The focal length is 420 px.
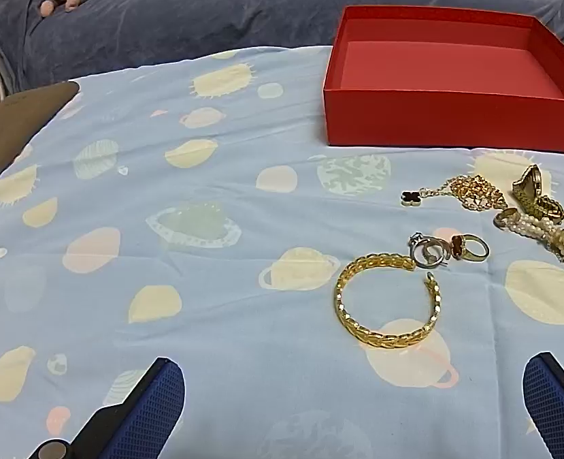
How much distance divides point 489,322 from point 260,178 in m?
0.187

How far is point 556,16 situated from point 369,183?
792 millimetres

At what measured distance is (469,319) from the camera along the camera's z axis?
20.2 cm

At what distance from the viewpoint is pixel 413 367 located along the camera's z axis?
189 mm

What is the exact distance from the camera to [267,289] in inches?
9.32

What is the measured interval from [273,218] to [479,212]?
13.7cm

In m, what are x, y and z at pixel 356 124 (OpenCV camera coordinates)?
(0.054, -0.080, 0.309)

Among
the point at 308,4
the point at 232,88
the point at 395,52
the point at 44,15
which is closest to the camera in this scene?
the point at 232,88

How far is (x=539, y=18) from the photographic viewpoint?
70.1cm

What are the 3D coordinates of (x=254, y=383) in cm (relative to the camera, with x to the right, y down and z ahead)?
(-1.5, 7.4, 19.6)

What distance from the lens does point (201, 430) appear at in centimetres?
18.2

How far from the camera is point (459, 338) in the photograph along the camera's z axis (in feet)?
0.643

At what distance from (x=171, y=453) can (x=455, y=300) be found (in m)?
0.167

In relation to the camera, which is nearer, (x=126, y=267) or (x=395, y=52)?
(x=126, y=267)

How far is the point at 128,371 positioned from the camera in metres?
0.209

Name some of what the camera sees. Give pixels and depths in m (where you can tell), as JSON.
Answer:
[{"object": "empty red box", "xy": [462, 114], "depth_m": 0.284}, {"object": "gold bangle", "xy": [388, 298]}]

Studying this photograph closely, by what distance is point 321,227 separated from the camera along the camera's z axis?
10.44 inches
